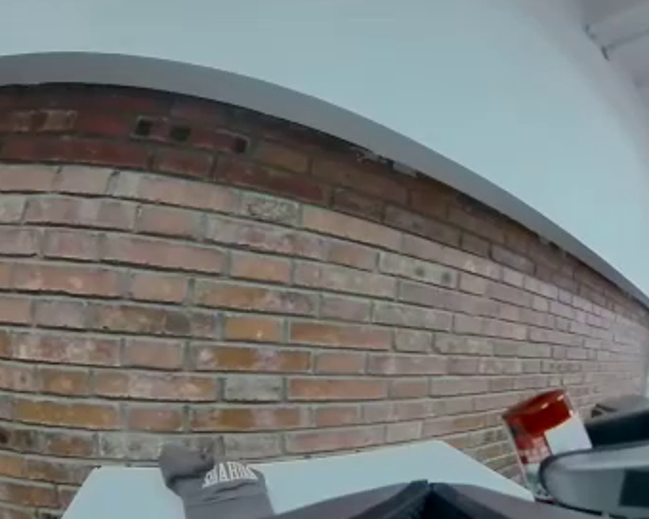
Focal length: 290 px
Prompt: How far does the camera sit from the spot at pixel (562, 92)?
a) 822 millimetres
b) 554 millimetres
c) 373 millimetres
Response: a) 822 millimetres

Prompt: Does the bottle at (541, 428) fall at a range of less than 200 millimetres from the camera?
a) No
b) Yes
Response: b) Yes

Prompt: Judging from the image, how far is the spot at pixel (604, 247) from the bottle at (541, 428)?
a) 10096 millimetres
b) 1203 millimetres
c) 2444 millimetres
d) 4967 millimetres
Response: b) 1203 millimetres

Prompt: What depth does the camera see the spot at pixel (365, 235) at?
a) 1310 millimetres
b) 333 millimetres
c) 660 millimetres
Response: c) 660 millimetres

